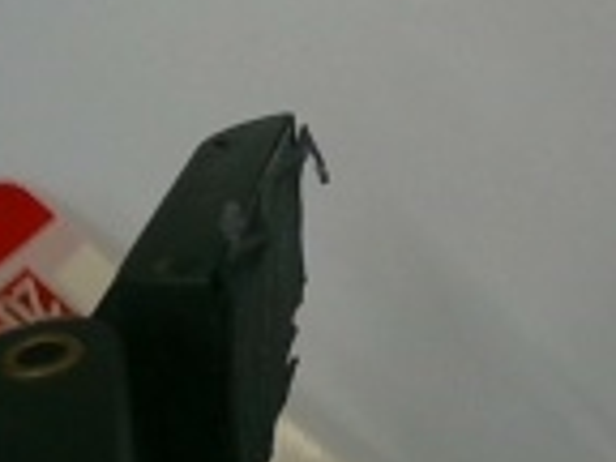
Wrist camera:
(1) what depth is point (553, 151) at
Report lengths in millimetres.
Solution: 174 mm
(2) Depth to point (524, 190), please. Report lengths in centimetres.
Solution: 17.2 cm
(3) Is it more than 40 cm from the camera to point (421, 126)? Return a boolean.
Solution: false
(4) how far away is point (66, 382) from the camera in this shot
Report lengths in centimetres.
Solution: 6.7 cm
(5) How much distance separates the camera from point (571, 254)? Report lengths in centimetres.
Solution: 16.6 cm
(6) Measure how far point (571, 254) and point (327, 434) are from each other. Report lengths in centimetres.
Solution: 5.3 cm
